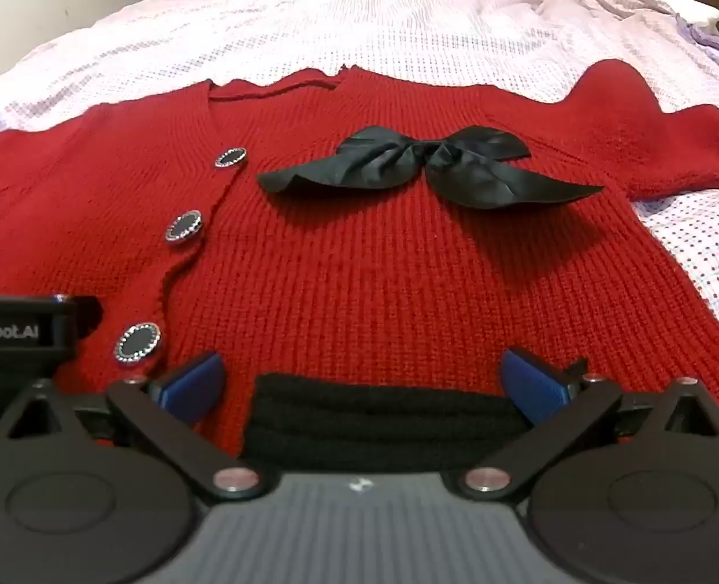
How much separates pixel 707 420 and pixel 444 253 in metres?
0.121

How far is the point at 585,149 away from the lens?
23.5 cm

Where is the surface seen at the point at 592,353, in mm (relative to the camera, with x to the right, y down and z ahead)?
(80, 22, 133)

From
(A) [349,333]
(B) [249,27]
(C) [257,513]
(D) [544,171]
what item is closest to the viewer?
(C) [257,513]

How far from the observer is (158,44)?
491mm

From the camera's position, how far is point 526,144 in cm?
23.7

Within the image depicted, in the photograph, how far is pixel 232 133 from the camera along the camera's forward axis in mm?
268

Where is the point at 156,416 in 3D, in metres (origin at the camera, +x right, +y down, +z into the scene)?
(-0.039, 0.025, 0.074)

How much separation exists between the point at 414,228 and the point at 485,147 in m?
0.086

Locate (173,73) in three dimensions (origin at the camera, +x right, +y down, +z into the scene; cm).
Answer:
(-20.3, -23.3, 39.3)

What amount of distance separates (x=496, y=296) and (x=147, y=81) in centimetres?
42.4

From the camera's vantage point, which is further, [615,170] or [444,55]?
[444,55]

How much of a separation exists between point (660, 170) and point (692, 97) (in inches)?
11.63

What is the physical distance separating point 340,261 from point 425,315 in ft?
0.136

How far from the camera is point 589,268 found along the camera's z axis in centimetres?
15.9

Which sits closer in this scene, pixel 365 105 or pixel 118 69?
pixel 365 105

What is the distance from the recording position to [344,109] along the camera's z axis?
0.282 meters

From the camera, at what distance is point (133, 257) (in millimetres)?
178

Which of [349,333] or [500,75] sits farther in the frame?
[500,75]

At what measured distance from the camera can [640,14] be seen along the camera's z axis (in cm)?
68.3

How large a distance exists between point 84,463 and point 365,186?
171mm

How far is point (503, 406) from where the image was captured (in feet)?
0.364

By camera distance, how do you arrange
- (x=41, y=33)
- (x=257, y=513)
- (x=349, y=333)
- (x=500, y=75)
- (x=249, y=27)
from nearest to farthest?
1. (x=257, y=513)
2. (x=349, y=333)
3. (x=500, y=75)
4. (x=249, y=27)
5. (x=41, y=33)
